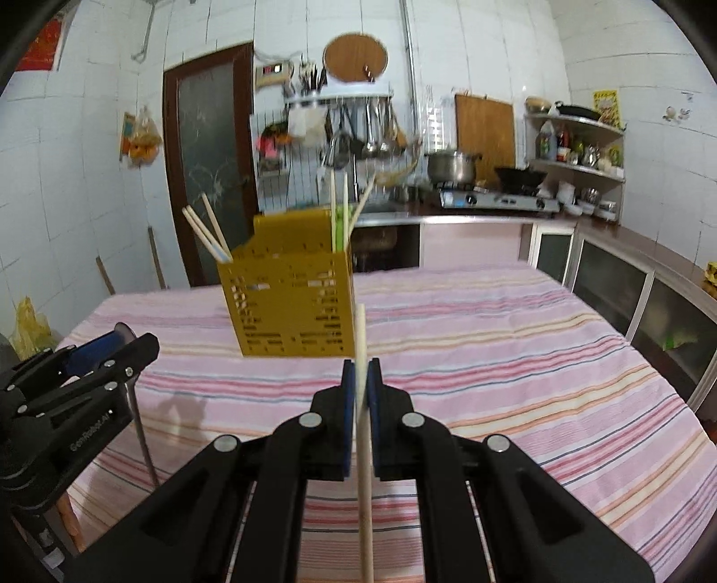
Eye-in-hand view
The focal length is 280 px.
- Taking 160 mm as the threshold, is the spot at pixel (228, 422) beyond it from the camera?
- Yes.
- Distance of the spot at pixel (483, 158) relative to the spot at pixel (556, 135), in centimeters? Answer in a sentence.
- The segment joining the spot at pixel (556, 135) and the spot at pixel (483, 158) has a length of 57.9 cm.
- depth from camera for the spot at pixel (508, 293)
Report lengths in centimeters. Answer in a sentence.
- The z-distance from the camera to the spot at pixel (508, 293) is 41.7 cm.
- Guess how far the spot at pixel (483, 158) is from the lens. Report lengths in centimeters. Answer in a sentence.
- The spot at pixel (483, 158) appears at a camera distance of 142.5 cm.
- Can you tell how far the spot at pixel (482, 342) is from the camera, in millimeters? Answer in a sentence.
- The distance between the lens and the spot at pixel (482, 342) is 316 mm.
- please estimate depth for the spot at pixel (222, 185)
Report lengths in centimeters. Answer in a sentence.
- Looking through the camera, the spot at pixel (222, 185) is about 144.1 cm away.
